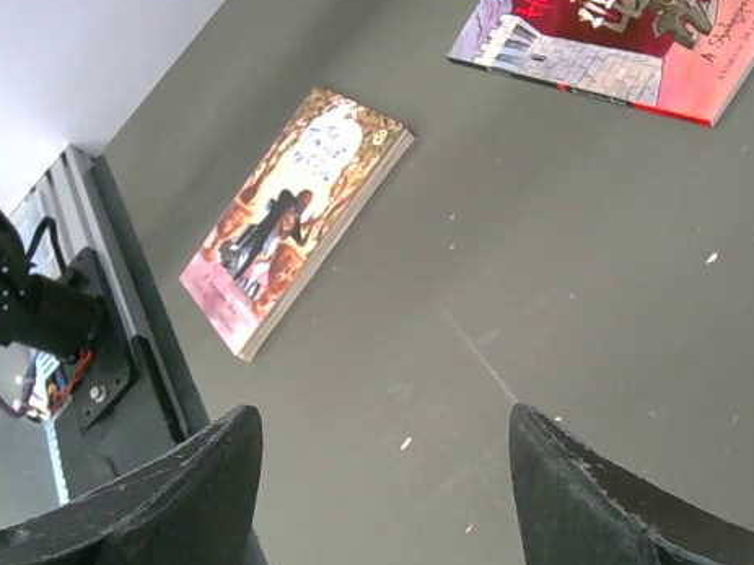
To bring the tool in line with the cover at (655, 25), nudge it right.
For the fingertips to be even with the cover at (655, 25), the arm must advance 28 centimeters.
